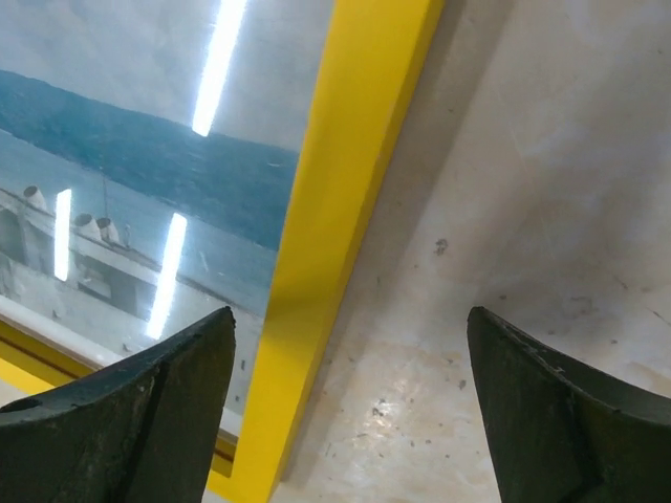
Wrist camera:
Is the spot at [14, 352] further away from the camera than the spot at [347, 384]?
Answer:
yes
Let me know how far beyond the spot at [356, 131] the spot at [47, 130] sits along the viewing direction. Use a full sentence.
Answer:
The additional distance from the camera to the spot at [47, 130], beyond the spot at [356, 131], is 5.8 cm.
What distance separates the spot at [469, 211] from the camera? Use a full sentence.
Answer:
In this image, the depth of the spot at [469, 211] is roughly 13.2 cm.
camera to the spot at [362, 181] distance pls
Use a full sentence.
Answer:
From the viewpoint of this photo, the spot at [362, 181] is 12.1 cm away.
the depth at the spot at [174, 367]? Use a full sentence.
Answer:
Relative to the camera, the spot at [174, 367] sits at a depth of 9.8 cm.
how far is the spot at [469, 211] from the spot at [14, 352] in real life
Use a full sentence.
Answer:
The Euclidean distance from the spot at [14, 352] to the spot at [469, 211] measures 24.2 cm.
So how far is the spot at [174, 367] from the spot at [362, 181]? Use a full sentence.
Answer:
The spot at [174, 367] and the spot at [362, 181] are 6.4 cm apart.
